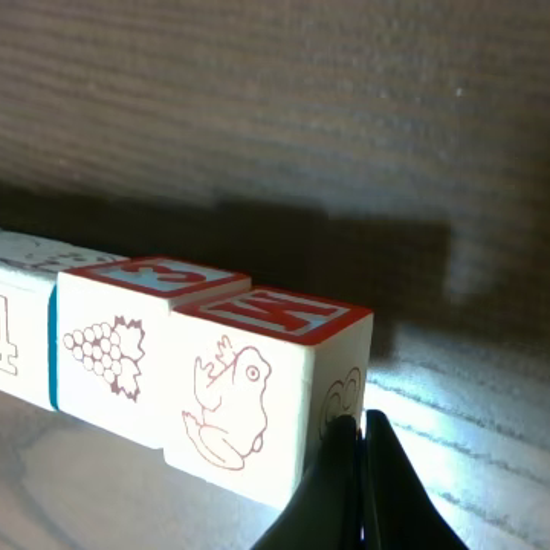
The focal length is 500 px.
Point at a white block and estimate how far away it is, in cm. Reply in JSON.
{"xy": [119, 297], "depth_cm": 9.3}
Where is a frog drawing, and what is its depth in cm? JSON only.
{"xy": [225, 420], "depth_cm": 8.4}
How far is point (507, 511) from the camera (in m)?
0.12
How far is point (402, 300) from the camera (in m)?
0.12
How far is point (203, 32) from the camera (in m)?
0.12
